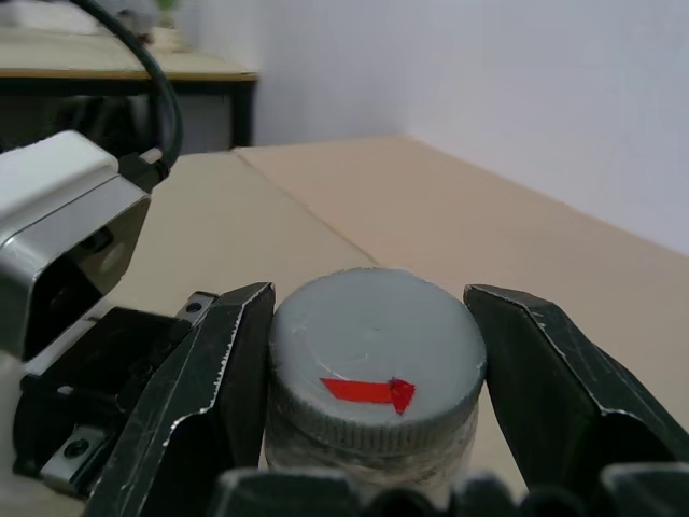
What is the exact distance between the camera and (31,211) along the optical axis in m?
0.097

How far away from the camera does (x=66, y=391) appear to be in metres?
0.133

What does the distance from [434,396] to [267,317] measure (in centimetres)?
3.8

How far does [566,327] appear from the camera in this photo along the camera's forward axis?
0.070m

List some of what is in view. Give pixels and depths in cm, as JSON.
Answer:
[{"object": "grey ribbed lid", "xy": [377, 344], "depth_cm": 8.4}]

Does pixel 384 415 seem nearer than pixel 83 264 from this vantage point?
Yes

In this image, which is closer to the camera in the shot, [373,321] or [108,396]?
[373,321]

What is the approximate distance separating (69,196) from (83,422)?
7.4 centimetres

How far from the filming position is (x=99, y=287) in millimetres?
129

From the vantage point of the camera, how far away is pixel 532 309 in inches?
2.99

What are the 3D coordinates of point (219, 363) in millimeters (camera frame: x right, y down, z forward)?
(-18, 16, 64)

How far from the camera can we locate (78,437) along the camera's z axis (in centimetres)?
13.1

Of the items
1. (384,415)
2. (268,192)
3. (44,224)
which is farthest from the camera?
(268,192)

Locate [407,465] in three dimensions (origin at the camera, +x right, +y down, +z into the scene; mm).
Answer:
(12, 38, 76)

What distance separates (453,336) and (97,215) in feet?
0.305

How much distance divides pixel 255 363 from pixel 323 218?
434mm

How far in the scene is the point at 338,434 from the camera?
0.241ft

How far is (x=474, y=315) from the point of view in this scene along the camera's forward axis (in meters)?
0.097
